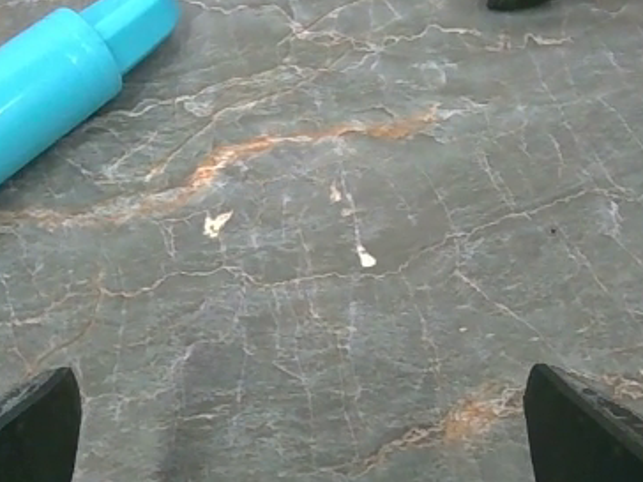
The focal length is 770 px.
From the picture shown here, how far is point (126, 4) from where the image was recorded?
0.253 metres

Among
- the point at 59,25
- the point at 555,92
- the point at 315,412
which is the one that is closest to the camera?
the point at 315,412

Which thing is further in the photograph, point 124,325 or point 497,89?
point 497,89

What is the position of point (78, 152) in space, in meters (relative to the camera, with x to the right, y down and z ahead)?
(-0.080, -0.029, 0.253)

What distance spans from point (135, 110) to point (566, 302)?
0.502 ft

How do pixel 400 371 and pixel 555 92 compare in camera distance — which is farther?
pixel 555 92

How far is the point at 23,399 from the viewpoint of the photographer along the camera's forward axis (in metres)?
0.121

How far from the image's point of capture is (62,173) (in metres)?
0.249

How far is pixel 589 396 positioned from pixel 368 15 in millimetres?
192

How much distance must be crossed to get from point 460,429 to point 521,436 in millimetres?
16

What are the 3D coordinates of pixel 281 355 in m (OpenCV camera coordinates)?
(-0.011, 0.033, 0.214)

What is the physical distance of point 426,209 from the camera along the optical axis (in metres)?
0.239

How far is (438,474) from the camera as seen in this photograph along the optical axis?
196 millimetres

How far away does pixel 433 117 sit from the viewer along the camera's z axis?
0.257m

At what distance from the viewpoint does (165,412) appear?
0.207 metres

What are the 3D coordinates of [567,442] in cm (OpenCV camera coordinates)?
(4.0, 3.3, 12.4)

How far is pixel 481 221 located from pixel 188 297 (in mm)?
92

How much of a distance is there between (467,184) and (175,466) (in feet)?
0.402

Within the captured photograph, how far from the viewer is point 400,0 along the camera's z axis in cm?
28.5

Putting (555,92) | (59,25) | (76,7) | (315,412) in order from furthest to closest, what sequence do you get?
(76,7)
(555,92)
(59,25)
(315,412)

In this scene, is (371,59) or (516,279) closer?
(516,279)

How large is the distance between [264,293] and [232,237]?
0.87 inches

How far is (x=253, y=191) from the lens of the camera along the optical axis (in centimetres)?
24.3
